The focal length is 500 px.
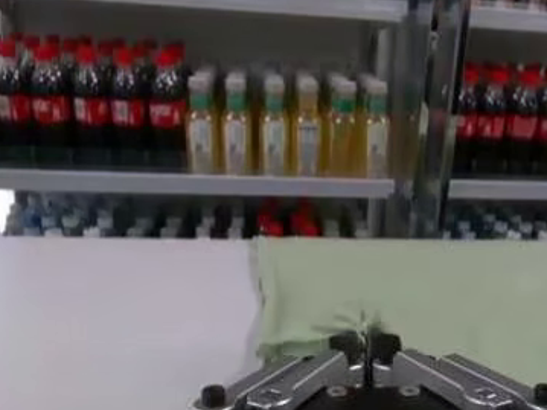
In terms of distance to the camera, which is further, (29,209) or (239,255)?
(29,209)

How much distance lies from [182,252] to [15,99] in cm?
69.0

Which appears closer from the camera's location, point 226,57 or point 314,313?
point 314,313

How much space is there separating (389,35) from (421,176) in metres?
0.487

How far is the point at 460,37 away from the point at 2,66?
2.787 ft

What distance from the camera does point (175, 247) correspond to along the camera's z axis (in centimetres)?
50.6

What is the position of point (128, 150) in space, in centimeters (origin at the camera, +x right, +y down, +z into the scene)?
(-28.5, -10.9, 104.9)

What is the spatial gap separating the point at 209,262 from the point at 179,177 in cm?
58.2

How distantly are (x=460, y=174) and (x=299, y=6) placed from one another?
48.8 cm

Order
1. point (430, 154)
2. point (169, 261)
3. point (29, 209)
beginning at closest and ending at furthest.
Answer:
point (169, 261), point (430, 154), point (29, 209)

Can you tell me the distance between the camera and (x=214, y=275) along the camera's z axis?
17.72 inches

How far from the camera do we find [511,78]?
1081 millimetres

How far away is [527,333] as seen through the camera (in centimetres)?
36.3

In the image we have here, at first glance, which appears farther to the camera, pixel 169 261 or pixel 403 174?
pixel 403 174

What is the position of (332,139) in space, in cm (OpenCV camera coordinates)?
(12.7, -13.6, 105.0)

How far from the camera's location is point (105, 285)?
0.429 m

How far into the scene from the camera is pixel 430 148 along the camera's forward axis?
0.937 meters

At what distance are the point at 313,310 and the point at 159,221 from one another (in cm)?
89.3

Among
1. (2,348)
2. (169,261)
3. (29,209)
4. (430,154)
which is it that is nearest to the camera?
(2,348)

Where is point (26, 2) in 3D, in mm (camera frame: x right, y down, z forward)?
(-582, -481, 1281)

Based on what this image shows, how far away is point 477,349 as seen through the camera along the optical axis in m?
0.345

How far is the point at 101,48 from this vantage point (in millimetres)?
1090

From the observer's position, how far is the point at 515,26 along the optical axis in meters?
0.991
